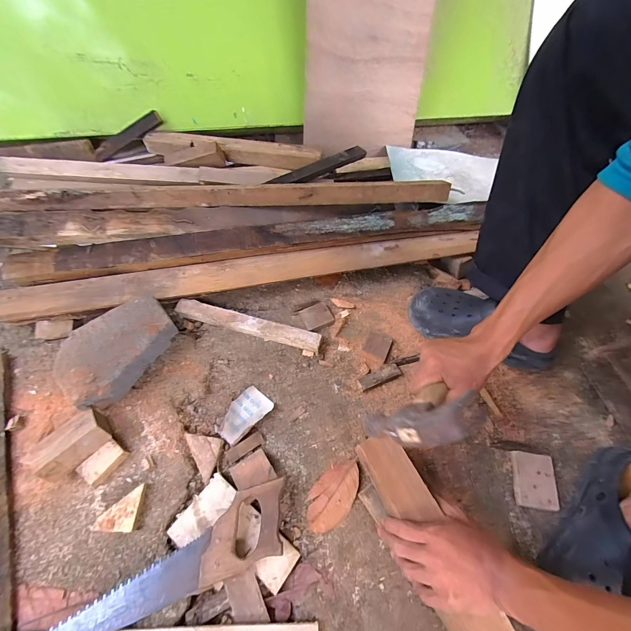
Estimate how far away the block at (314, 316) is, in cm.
64.7
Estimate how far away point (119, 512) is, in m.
0.446
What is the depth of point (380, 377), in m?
0.568
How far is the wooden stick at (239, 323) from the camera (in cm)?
62.6
